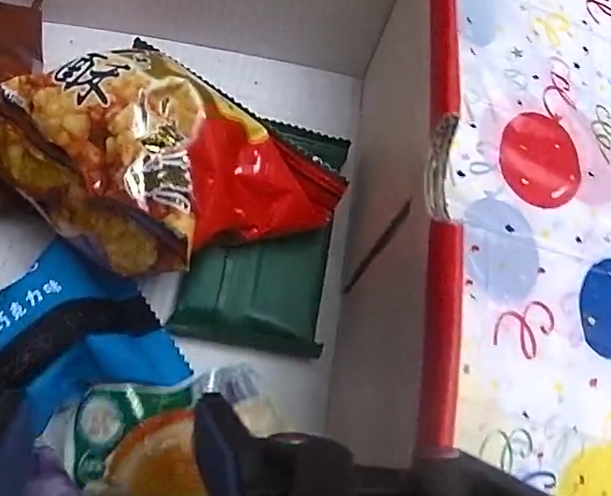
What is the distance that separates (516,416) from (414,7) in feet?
0.50

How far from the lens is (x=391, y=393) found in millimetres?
170

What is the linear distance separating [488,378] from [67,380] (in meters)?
0.16

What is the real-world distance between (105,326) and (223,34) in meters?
0.14

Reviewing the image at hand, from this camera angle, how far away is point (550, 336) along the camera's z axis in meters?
0.27

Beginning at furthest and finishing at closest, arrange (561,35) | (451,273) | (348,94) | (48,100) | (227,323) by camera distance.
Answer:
(561,35), (348,94), (227,323), (48,100), (451,273)

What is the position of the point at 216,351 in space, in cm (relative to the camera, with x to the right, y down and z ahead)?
(-3.1, 3.6, 24.2)

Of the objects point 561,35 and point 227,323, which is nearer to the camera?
point 227,323

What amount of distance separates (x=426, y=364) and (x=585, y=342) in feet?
0.52

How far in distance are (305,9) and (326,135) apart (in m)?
0.05

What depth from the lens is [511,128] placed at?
1.019 feet

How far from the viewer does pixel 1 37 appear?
0.22 meters

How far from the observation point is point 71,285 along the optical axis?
7.97 inches

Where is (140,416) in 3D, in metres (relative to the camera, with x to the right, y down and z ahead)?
(-0.047, 0.049, 0.195)

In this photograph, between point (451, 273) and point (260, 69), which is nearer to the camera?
point (451, 273)

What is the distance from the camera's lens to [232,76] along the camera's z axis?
11.31 inches

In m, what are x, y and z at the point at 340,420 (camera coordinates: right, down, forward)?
(0.012, 0.054, 0.219)

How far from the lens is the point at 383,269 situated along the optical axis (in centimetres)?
20.4

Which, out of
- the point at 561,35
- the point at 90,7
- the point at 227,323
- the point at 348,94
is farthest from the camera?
the point at 561,35

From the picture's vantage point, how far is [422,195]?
17.6 centimetres

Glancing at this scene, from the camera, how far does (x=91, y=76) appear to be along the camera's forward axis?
189 millimetres

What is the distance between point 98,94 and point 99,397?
89mm

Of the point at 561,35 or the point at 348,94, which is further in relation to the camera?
the point at 561,35
